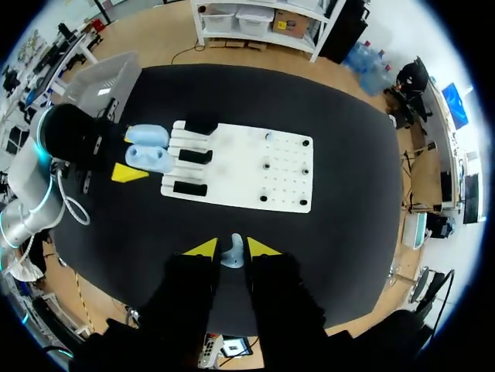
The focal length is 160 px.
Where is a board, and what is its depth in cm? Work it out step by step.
Location: (286, 166)
Edge pixels: (234, 206), (244, 126)
Apparent size = √((244 - 234)² + (206 - 126)²) = 81 px
True size ≈ 15.8 cm
Distance = focal length × true size / apparent size = 160 × 15.8 / 81 = 31.2 cm
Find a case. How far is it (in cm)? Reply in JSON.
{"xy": [151, 151], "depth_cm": 14.0}
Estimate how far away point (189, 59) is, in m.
1.20
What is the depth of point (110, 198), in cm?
30.0
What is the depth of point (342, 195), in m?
0.31
